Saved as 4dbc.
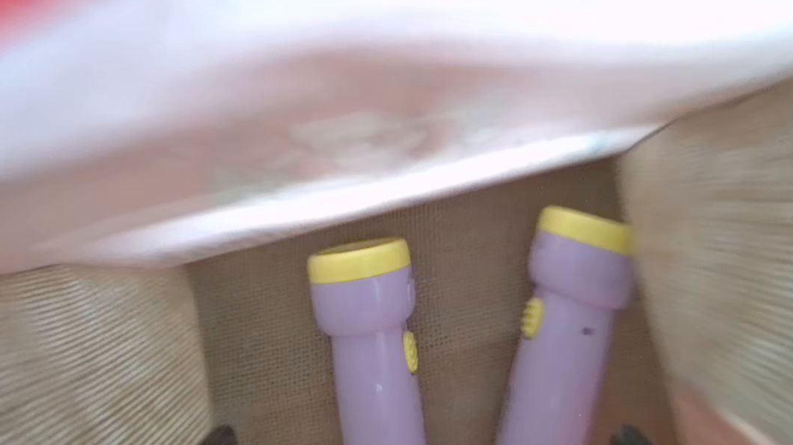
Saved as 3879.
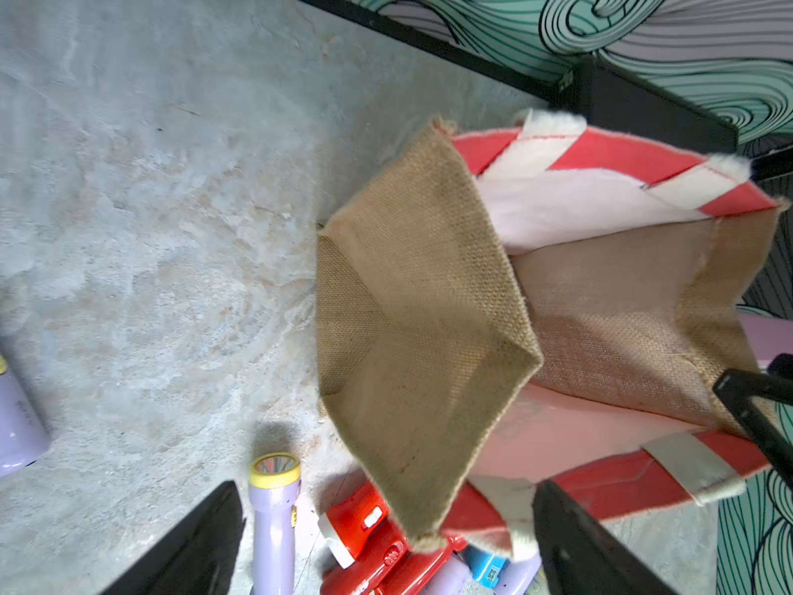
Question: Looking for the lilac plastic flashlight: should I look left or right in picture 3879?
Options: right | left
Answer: left

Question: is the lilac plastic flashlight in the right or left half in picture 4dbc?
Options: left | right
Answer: right

